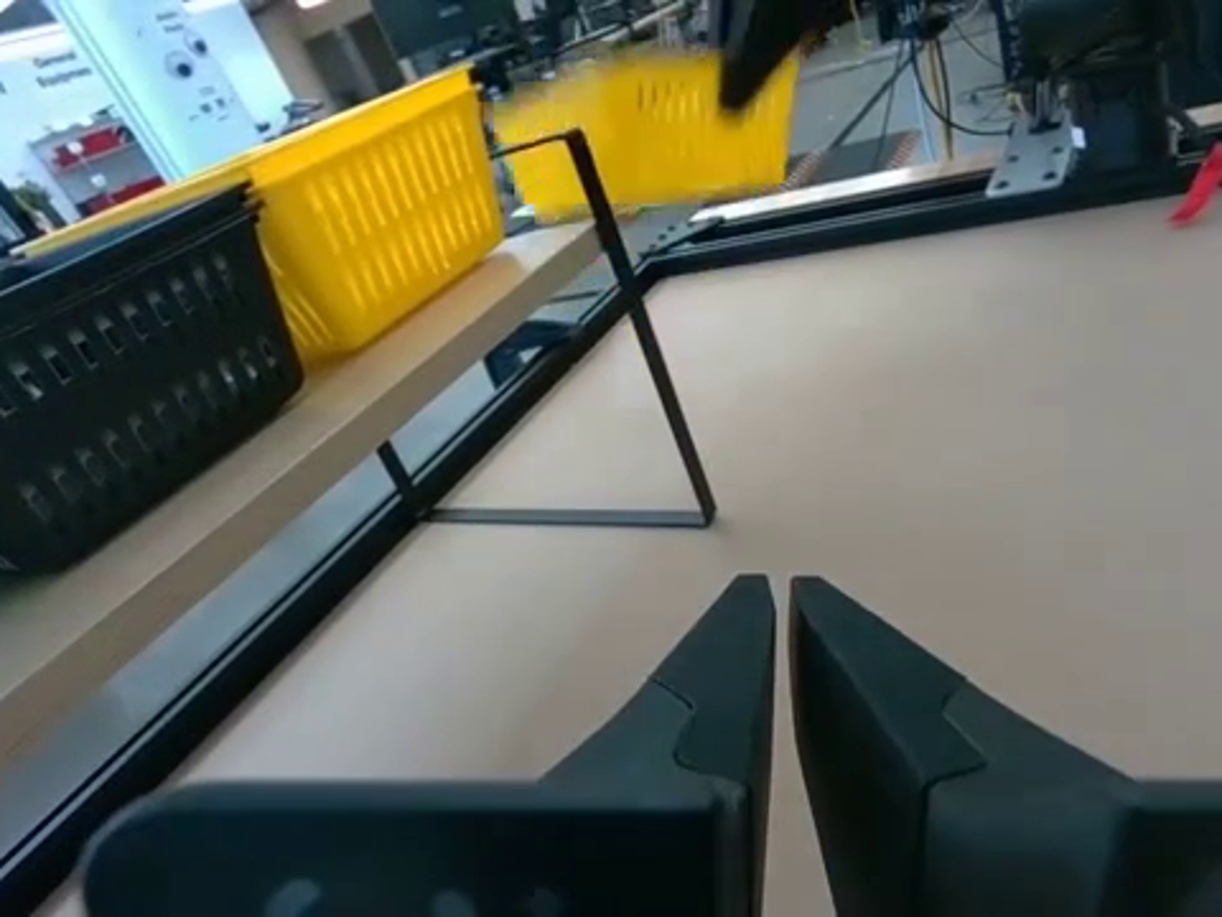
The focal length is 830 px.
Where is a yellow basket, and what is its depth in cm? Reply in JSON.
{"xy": [372, 187], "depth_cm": 28.4}
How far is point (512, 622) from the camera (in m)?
0.39
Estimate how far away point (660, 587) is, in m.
0.37
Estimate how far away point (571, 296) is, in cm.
71.2
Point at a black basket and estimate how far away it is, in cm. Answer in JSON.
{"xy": [82, 370], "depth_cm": 21.0}
